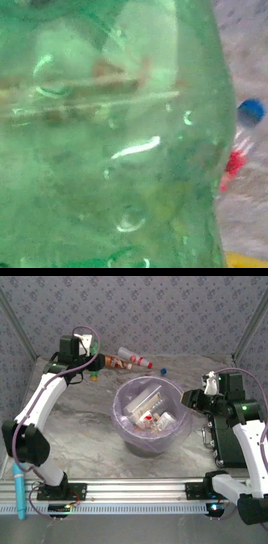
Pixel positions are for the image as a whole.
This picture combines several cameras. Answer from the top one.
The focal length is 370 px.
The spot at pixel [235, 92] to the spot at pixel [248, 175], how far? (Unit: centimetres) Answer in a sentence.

From the spot at pixel [235, 92] to the spot at pixel [248, 175] it is 12.3 cm.

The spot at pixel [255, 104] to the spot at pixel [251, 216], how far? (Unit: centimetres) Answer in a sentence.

From the spot at pixel [255, 104] to the spot at pixel [251, 216] it is 13.3 cm.

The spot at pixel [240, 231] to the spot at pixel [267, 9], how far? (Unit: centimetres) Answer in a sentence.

From the spot at pixel [240, 231] to the spot at pixel [267, 9] it is 37.0 cm.

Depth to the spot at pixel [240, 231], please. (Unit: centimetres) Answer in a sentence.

The depth of the spot at pixel [240, 231] is 42.4 cm.

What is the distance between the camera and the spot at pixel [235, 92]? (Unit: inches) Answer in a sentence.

The spot at pixel [235, 92] lies at roughly 20.6 in from the camera.

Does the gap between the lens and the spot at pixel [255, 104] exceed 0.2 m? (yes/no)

Yes.

